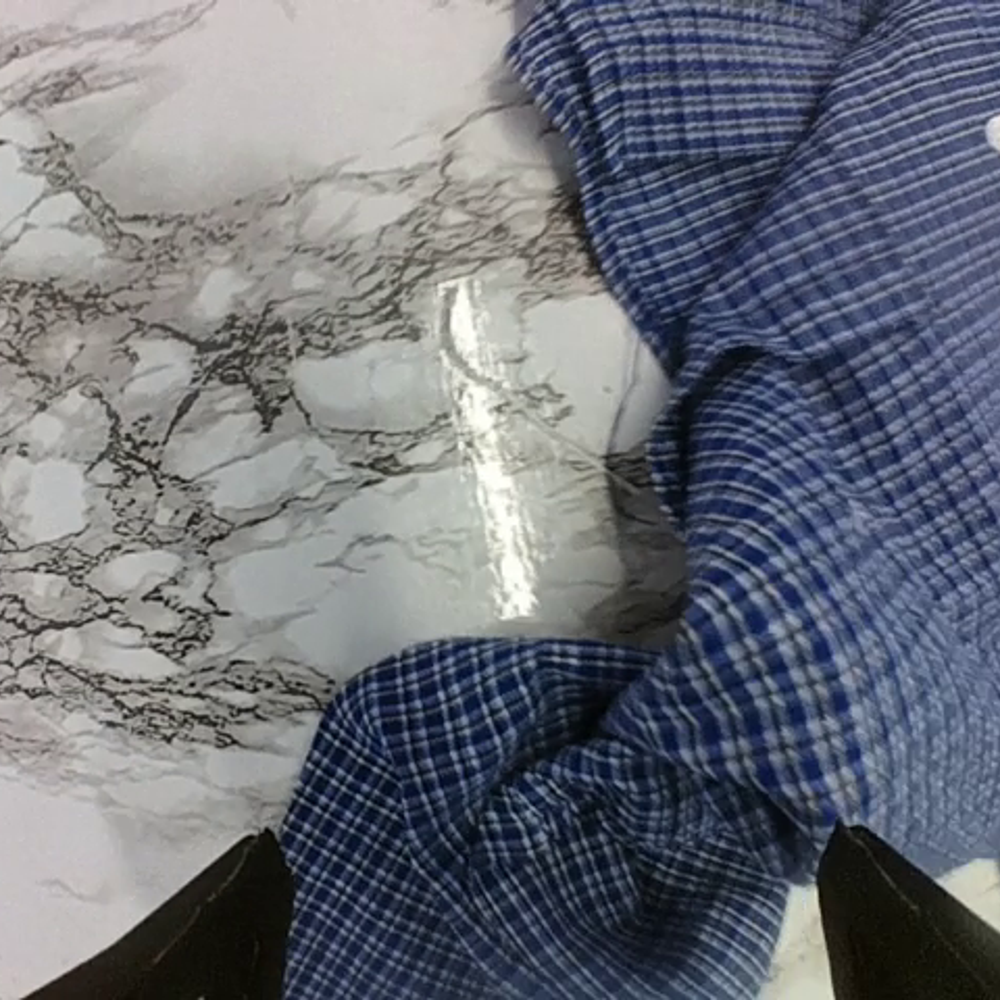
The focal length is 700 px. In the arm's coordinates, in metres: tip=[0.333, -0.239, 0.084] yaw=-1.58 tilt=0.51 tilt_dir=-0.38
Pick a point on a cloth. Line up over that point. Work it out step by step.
Cloth: pixel (894, 228)
Where the gripper would land: (504, 764)
Gap right in the picture ≈ 0.101 m
Gap up in the picture ≈ 0.128 m
Picture right, in the arm's axes = (cos(yaw), sin(yaw)) = (cos(-1.58), sin(-1.58)) = (-0.009, -1.000)
Picture up, in the arm's axes = (-sin(yaw), cos(yaw)) = (1.000, -0.009)
Move = gap right × picture right + gap up × picture up = 0.101 × (-0.009, -1.000) + 0.128 × (1.000, -0.009) = (0.127, -0.102) m
New position = tip + move = (0.333, -0.239) + (0.127, -0.102) = (0.460, -0.341) m
Distance to move = √(0.127² + (-0.102)²) = 0.163 m
Lined up before the move (within 0.02 m)? 0.163 ≥ 0.02, so no
